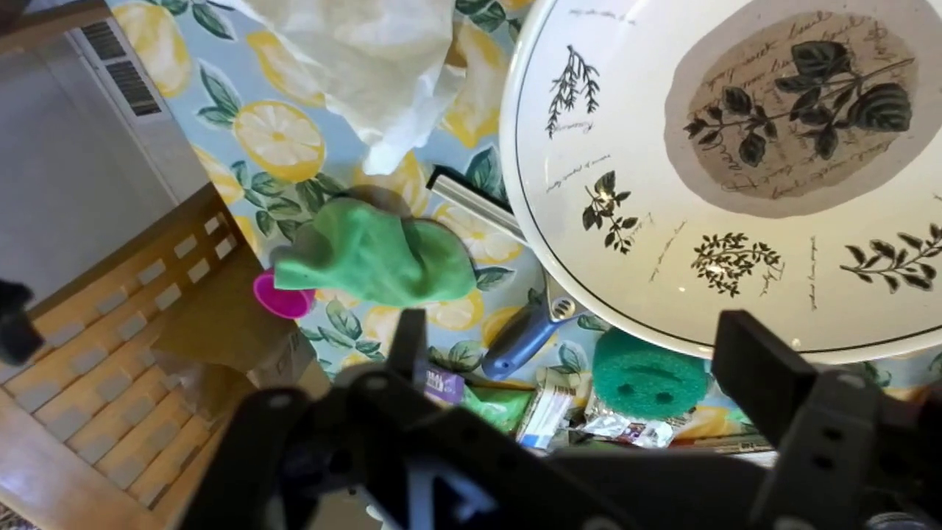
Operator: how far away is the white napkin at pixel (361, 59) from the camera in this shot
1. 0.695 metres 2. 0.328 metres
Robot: 2
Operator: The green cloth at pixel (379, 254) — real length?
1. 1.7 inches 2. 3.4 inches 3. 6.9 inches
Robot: 3
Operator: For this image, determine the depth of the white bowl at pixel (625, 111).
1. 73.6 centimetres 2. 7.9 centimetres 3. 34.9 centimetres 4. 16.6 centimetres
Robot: 3
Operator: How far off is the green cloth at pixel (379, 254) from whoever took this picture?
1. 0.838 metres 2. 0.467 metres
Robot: 2
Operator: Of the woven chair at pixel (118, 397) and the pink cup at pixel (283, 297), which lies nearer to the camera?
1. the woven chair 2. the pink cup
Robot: 2
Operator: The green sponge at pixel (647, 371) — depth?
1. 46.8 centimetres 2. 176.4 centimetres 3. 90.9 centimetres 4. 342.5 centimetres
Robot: 1
